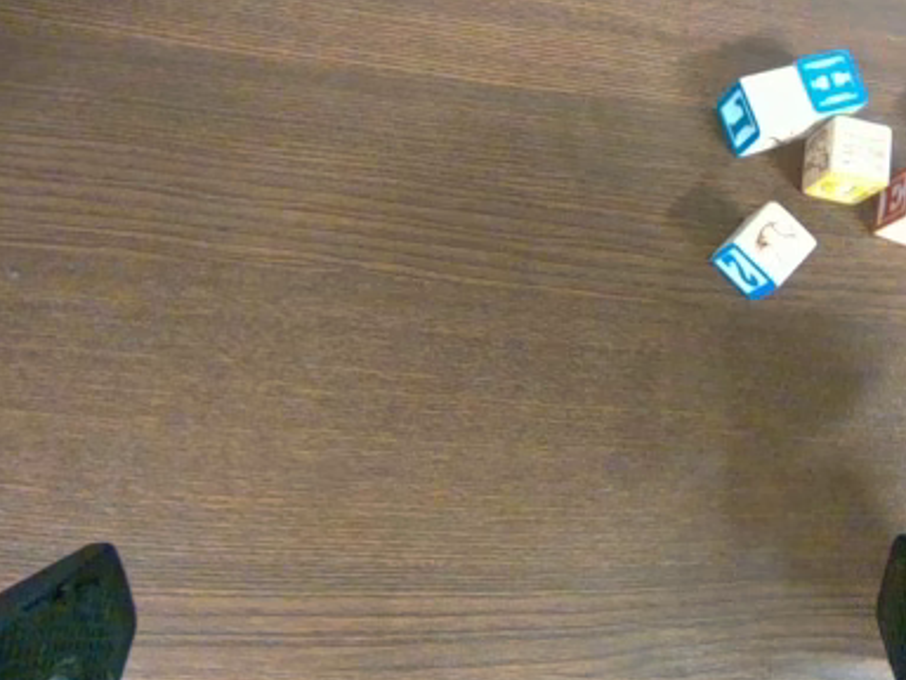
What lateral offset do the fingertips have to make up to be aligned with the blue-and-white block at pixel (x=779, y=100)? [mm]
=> right: 130 millimeters
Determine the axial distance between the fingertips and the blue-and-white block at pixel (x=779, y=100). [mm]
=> 308 millimeters
